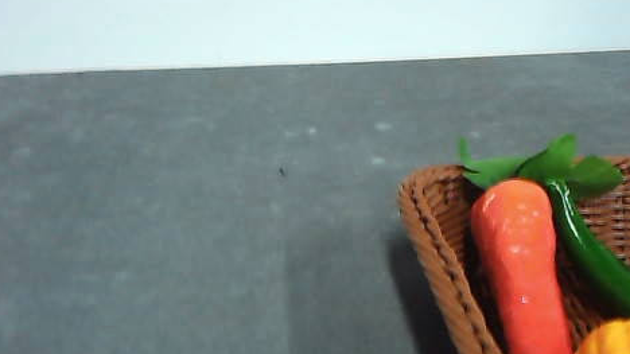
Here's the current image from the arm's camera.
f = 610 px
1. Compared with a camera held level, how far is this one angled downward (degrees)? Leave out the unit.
26
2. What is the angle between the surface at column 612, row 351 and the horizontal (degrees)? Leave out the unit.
34
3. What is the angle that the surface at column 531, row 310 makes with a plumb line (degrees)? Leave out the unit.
71
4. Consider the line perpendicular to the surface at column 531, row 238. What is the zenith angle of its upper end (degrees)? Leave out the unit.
33
